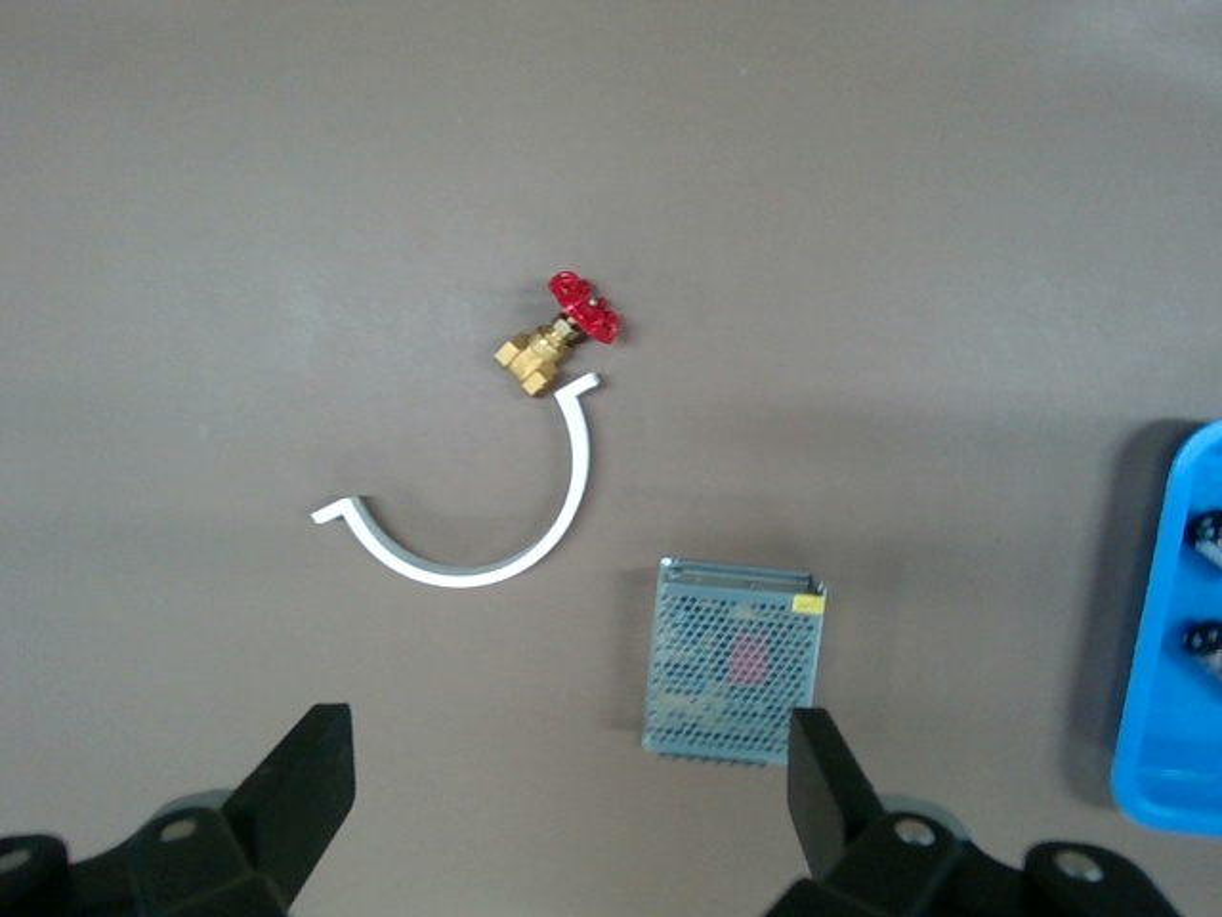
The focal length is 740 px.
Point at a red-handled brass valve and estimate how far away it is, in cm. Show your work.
Position in the image: (531, 354)
Edges: (516, 375), (594, 297)
Apparent size = sqrt((594 - 516)**2 + (375 - 297)**2) = 110 px
True size ~ 6.8 cm
Depth = focal length * true size / apparent size = 740 * 6.8 / 110 = 45.7 cm
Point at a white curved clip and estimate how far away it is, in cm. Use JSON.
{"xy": [409, 564], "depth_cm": 46.8}
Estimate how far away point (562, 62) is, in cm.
45.0
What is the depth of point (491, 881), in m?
0.52
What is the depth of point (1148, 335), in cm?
46.0
